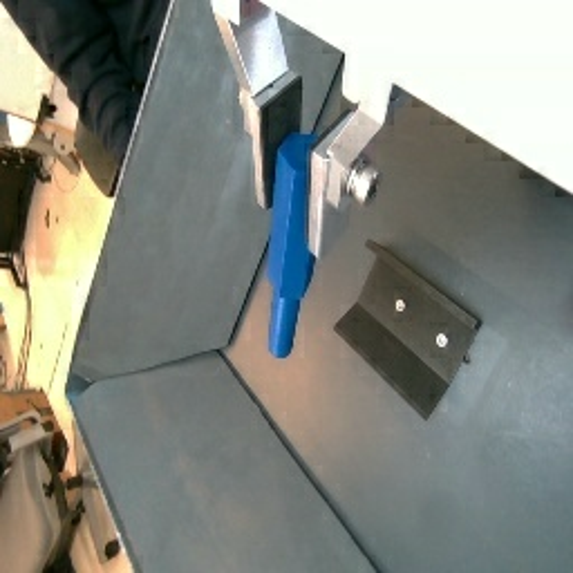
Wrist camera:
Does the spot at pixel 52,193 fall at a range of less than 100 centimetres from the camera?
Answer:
No
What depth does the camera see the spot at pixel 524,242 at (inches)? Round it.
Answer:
Roughly 13 inches
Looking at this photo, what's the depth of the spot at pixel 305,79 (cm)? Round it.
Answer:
Roughly 45 centimetres
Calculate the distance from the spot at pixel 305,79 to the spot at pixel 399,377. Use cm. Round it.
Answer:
Roughly 30 centimetres
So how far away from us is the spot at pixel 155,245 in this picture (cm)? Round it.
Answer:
Roughly 49 centimetres
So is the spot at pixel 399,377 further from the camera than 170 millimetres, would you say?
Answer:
Yes
